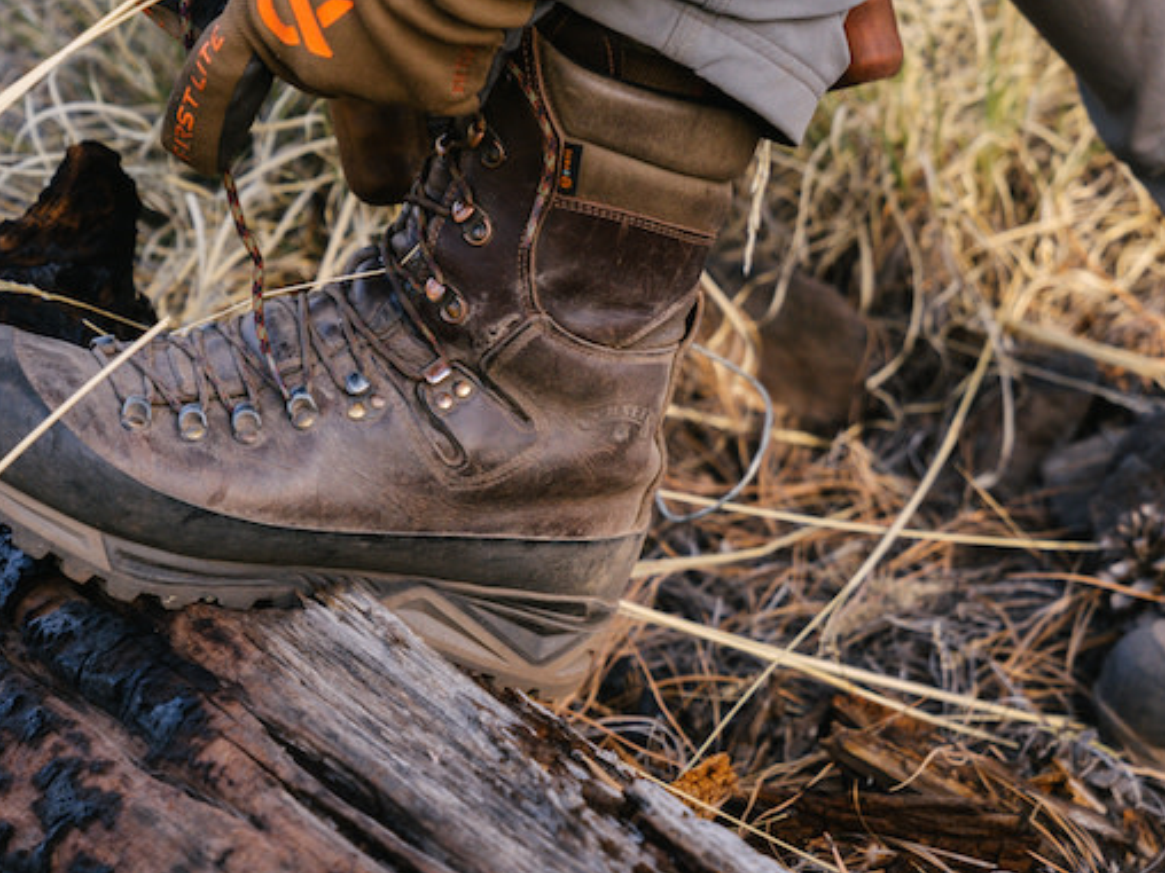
In this image, the depth of the glove at pixel x=349, y=5 is roughly 29 in.
The depth of the brown leather hiking boot at pixel x=395, y=388 is 34 in.
The object referred to as the brown leather hiking boot at pixel x=395, y=388 is roughly 14 in long.
From where the picture was taken, the boot lace at pixel x=313, y=321 is about 34 in away.
